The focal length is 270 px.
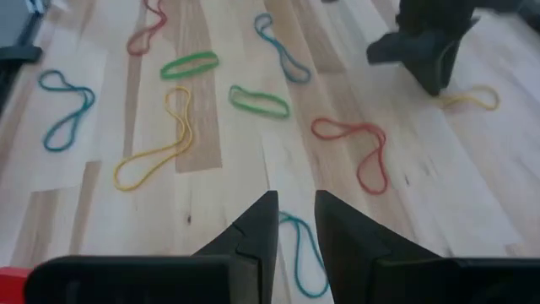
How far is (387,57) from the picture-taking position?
0.269 metres

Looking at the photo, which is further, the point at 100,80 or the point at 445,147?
the point at 100,80

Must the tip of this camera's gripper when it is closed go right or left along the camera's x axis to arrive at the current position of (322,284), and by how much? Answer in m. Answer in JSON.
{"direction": "right", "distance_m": 0.032}

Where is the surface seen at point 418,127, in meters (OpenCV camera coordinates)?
(0.169, -0.031, 0.313)

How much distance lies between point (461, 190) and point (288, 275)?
0.194 meters

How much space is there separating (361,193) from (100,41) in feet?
1.261

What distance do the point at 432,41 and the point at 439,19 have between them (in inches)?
1.06

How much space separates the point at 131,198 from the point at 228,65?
198 millimetres

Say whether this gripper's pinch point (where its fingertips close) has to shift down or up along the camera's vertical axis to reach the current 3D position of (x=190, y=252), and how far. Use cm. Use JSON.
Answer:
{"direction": "down", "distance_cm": 6.5}

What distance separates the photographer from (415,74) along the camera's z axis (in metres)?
0.332

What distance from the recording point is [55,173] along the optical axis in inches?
10.43

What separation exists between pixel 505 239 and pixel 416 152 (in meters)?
0.109

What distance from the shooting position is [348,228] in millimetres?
73

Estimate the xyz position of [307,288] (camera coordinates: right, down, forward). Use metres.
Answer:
(0.030, 0.110, 0.222)

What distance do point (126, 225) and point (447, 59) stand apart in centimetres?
38.8

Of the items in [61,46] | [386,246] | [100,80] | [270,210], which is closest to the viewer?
[386,246]

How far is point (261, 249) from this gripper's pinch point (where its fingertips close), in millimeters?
49

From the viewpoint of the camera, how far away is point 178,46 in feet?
1.209

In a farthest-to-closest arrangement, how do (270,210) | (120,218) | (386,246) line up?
(120,218) > (270,210) > (386,246)

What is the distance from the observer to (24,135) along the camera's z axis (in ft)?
0.938

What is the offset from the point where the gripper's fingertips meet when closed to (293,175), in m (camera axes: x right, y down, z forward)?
(0.012, 0.003, 0.166)

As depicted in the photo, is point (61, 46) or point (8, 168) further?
point (61, 46)

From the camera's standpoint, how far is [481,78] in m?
0.361

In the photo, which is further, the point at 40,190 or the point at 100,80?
the point at 100,80

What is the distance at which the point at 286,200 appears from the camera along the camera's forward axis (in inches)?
10.27

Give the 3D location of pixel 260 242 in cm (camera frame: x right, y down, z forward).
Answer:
(-0.2, 2.1, 6.5)

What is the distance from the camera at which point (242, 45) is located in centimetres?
37.5
